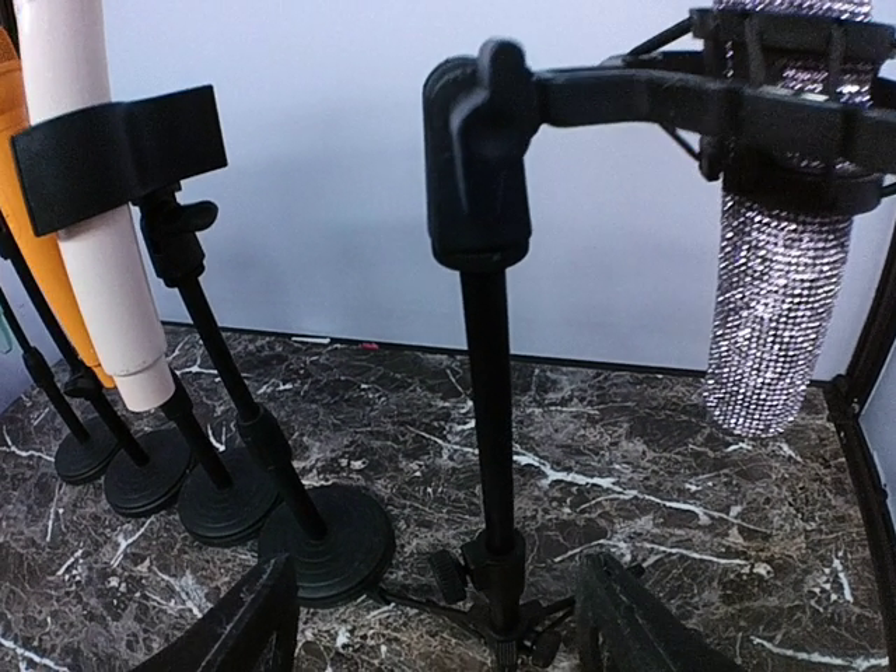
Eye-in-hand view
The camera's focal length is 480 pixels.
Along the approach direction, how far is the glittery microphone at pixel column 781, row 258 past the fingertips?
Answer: 0.03 m.
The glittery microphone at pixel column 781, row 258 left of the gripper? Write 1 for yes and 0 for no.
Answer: 0
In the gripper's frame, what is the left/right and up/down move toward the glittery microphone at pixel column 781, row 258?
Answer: Right: 0.09 m, up: 0.06 m.
